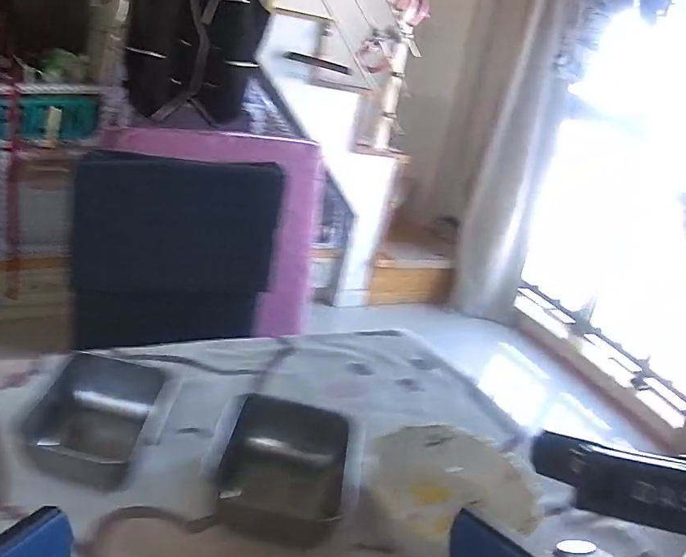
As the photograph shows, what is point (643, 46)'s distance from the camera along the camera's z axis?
1.743m

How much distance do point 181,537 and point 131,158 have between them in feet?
2.397

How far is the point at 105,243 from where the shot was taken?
1.002 m

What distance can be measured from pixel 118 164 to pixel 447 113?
238.1 centimetres

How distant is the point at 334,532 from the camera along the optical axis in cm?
44.4

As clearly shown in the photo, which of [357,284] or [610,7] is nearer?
[610,7]

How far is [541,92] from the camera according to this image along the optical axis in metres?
2.635

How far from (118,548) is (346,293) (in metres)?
2.249

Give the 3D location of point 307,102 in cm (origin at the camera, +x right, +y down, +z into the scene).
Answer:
(-11.4, -63.5, 213.0)

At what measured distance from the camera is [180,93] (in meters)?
1.801

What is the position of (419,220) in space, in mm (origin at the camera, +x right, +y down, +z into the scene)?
(409, -316, 3241)

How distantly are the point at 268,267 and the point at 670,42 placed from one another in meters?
1.590

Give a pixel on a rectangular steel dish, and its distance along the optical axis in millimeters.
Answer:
(93, 422), 494 millimeters

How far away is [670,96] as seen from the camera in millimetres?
1838

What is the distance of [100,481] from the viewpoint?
43.9 cm

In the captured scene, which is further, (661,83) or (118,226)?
(661,83)

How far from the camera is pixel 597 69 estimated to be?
190.0cm

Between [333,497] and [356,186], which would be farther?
[356,186]
